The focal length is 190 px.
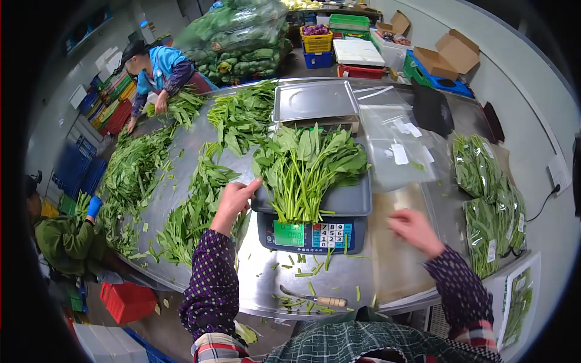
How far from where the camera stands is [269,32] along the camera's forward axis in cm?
165.3

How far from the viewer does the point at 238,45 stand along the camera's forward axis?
1649 mm

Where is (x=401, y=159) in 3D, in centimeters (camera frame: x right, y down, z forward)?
(38.6, -6.7, 68.6)

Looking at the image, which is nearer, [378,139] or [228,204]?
[228,204]

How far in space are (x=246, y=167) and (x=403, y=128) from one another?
737 mm

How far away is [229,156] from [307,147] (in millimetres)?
437

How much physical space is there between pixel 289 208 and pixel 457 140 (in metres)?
0.883

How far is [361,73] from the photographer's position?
5.157 feet

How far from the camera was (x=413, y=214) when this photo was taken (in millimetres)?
347

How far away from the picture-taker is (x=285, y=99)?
0.757 metres

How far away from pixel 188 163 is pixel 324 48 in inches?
101.12

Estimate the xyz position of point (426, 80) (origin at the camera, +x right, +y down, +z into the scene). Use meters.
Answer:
(0.925, -0.737, 1.070)

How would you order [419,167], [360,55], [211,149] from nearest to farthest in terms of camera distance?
[419,167] < [211,149] < [360,55]

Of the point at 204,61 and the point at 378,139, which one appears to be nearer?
the point at 378,139

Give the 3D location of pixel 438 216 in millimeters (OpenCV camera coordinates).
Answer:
(528, 162, 592)

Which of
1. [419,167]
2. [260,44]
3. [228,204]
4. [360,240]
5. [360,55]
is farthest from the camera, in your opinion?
[260,44]

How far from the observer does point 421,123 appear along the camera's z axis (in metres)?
0.789

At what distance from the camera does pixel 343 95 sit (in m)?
0.743

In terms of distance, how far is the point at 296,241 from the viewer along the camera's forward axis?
0.534 m

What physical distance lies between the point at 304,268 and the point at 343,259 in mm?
126

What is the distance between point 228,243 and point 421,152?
0.808m

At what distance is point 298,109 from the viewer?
2.361 feet

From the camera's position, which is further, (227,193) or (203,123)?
(203,123)
